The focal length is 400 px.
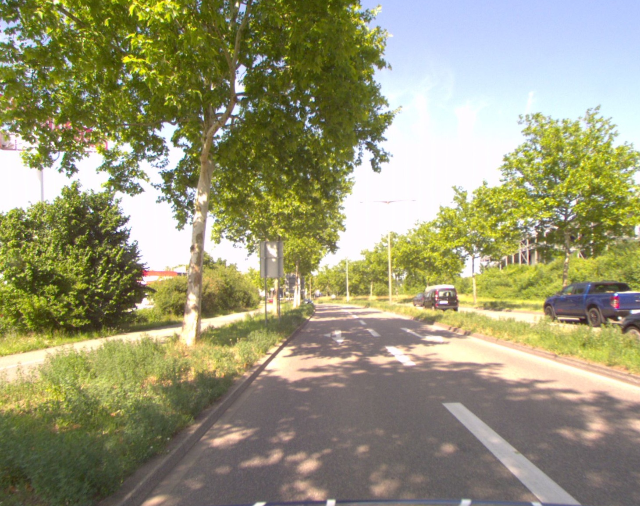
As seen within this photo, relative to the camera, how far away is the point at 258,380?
7.61 meters

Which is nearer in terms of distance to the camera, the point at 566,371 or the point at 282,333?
the point at 566,371

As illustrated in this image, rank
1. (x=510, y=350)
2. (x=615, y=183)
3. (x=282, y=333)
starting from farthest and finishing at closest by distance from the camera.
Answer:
(x=615, y=183)
(x=282, y=333)
(x=510, y=350)

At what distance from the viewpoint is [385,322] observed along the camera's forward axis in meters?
21.5

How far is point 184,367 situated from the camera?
7.66 m

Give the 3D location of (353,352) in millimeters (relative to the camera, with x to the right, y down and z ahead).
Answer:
(966, 2804, 10908)

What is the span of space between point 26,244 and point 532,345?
19074 mm

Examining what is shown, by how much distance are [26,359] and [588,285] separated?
48.7 metres

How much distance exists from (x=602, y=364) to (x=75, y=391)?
8470 millimetres

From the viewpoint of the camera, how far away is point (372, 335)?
49.3ft

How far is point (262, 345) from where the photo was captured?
34.0 ft

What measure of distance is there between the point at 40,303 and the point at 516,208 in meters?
25.1

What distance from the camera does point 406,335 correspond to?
14.7m

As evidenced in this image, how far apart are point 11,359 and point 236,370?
8243 mm

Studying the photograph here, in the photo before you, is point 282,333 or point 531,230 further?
point 531,230

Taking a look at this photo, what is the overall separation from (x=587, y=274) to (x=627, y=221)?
26.0m

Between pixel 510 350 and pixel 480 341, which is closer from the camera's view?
pixel 510 350

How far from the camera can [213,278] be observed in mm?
38396

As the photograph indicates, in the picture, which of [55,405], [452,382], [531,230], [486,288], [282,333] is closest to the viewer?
[55,405]

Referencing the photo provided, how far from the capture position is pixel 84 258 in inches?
675

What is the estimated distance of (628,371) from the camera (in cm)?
633

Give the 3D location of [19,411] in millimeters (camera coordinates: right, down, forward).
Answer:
(-4217, 2239, 5525)

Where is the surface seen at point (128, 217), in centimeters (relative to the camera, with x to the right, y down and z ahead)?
(-898, -158, 1945)
